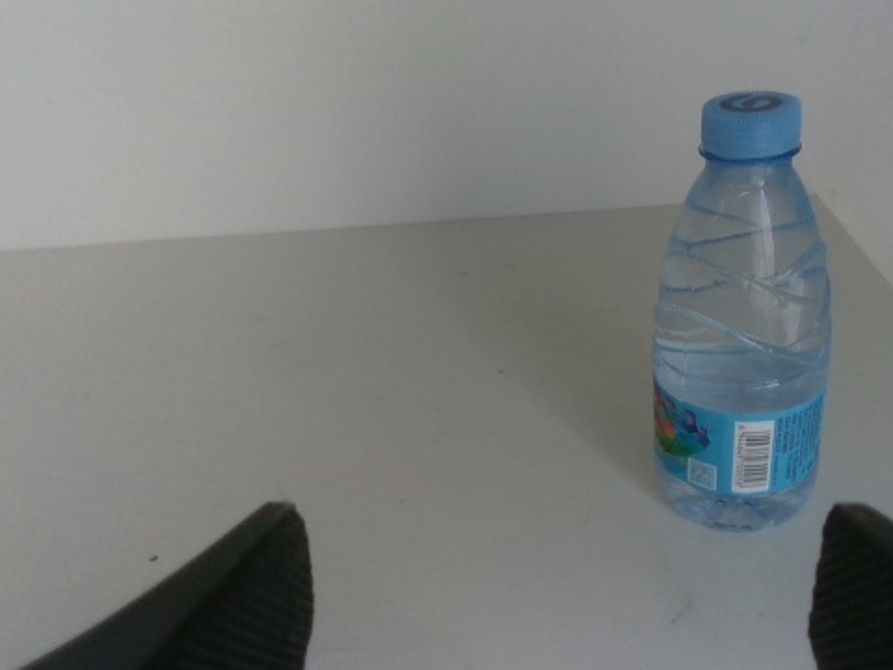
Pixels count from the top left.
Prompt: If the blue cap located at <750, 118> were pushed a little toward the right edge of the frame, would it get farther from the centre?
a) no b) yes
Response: b

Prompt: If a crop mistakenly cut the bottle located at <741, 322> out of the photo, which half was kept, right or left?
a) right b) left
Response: b

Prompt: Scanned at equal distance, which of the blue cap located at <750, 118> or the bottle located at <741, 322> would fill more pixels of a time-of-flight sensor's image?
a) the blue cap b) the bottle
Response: b

